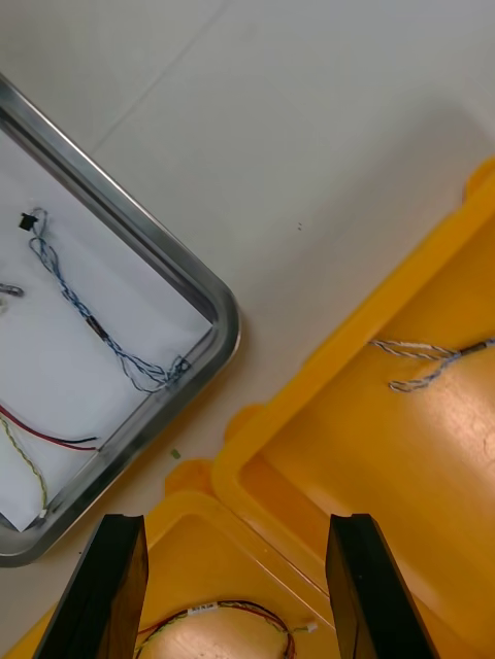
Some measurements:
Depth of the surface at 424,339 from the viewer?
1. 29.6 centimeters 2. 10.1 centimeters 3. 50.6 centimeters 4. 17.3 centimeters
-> 1
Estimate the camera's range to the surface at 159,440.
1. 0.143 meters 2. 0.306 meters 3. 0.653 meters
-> 2
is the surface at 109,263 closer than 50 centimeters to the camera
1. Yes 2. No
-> 1
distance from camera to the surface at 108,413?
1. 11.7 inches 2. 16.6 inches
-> 1
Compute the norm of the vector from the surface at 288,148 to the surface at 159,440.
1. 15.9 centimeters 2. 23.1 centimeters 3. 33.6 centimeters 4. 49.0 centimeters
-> 2
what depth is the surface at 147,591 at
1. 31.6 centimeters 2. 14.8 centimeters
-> 1
